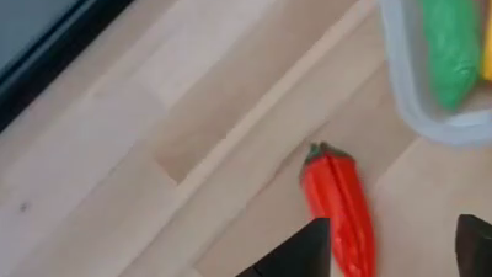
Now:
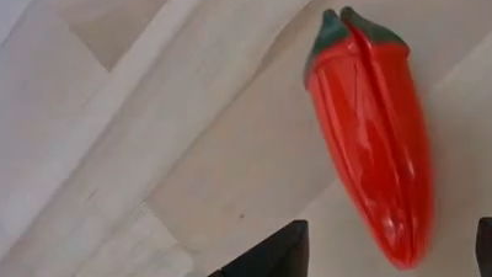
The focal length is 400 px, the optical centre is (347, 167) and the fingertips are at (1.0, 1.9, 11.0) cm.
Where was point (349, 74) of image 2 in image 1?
[324, 175]
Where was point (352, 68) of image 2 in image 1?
[325, 172]
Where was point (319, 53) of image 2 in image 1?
[307, 165]
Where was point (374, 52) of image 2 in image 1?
[337, 163]
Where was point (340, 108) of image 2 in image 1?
[320, 195]
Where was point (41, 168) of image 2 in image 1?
[122, 246]
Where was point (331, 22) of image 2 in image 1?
[314, 149]
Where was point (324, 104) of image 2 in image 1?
[311, 192]
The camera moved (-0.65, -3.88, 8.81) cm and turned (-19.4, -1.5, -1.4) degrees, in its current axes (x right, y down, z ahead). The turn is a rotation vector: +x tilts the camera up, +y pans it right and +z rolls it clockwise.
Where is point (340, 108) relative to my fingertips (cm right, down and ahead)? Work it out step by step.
Same point in image 1: (320, 195)
Lens distortion: small
Without the rotation = (320, 195) rotated by (19.4, 1.5, 1.4) degrees = (331, 56)
Disparity in y = 56 - 108 = -52 px
Pixels from centre = 56 - 167 = -111 px
Depth = (focal length · move down - pixels from centre · move ahead) / disparity = (400 · (-3.88) - (-111) · 8.81) / (-52) = (-1552 - (-977.91)) / (-52) = -574.09 / (-52) = 11.0 cm
Right of the camera = (x - centre x) · depth / focal length = (340 - 347) · 11.0 / 400 = -0.2 cm
Down from the camera = (y - centre y) · depth / focal length = (108 - 167) · 11.0 / 400 = -1.6 cm
Offset = (right, down, depth) - fingertips = (-0.2, -1.6, 11.0) - (1.0, 1.9, 11.0) = (-1.2, -3.5, 0.0) cm
Would the fingertips close on that exact spot? no
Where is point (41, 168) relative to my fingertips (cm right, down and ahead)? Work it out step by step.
Same point in image 1: (122, 246)
Lens distortion: small
Without the rotation = (122, 246) rotated by (19.4, 1.5, 1.4) degrees = (137, 104)
Disparity in x = 137 - 41 = 96 px
Pixels from centre = 137 - 347 = -210 px
Depth = (focal length · move right - pixels from centre · move ahead) / disparity = (400 · (-0.65) - (-210) · 8.81) / 96 = (-260 - (-1850.1)) / 96 = 1590.1 / 96 = 16.6 cm
Right of the camera ≈ -12.9 cm
Down from the camera ≈ 0.0 cm
Offset = (right, down, depth) - fingertips = (-12.9, 0.0, 16.6) - (1.0, 1.9, 11.0) = (-13.9, -1.9, 5.6) cm
Would the fingertips close on that exact spot? no
